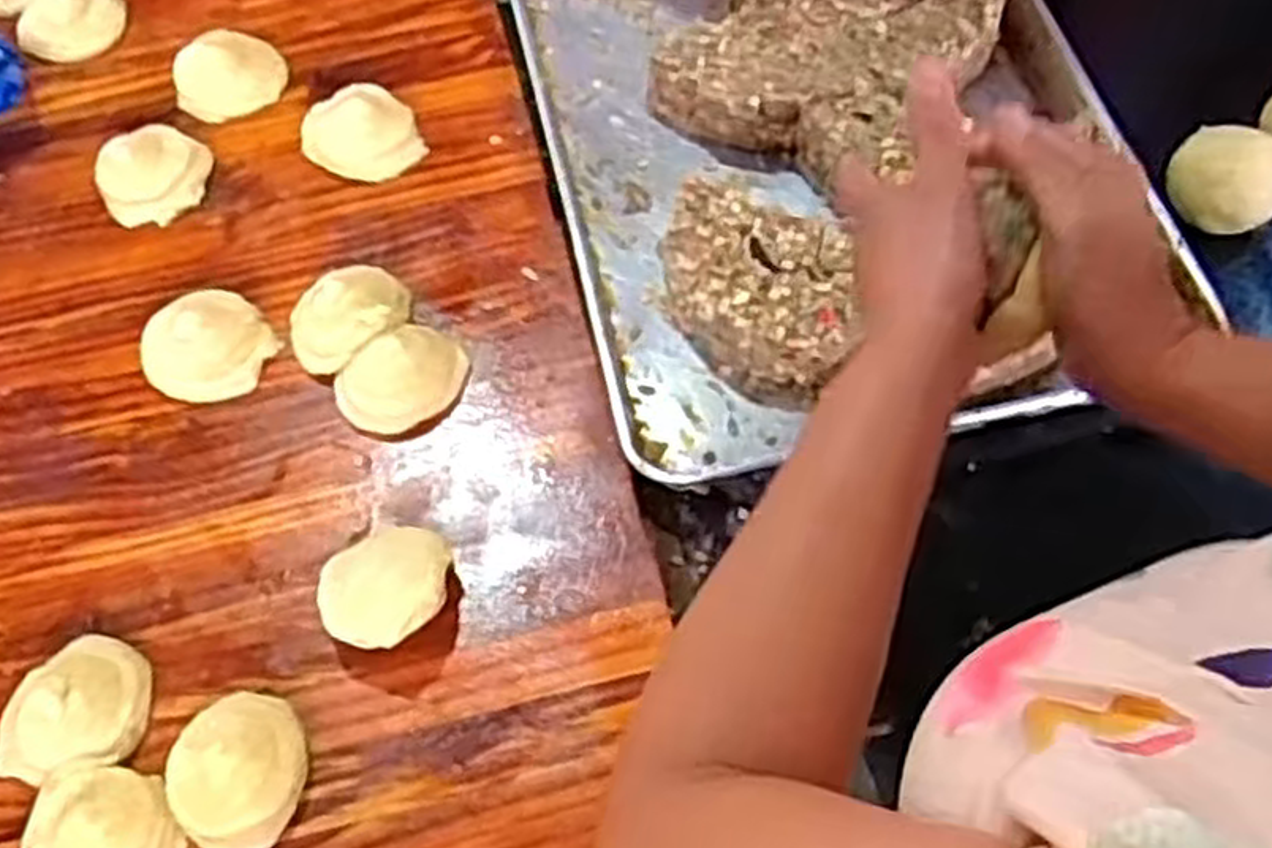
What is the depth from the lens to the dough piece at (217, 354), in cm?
78.7
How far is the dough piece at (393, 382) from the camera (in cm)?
76.8
